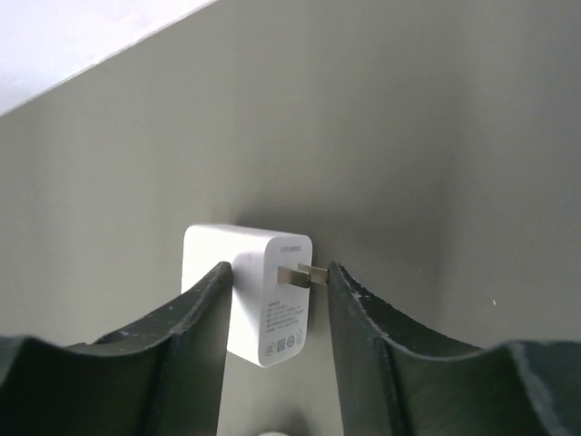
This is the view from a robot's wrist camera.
The z-distance from the camera to pixel [467, 292] is 5.2 in.
Between pixel [516, 233] and pixel [272, 357], the one lying at greater depth is pixel [272, 357].
Pixel [376, 158] appears at a camera distance of 6.0 in.
As for pixel [553, 390] and pixel [211, 112], the farther away is pixel [211, 112].
The estimated depth of pixel [352, 179] from the camera is 6.2 in.
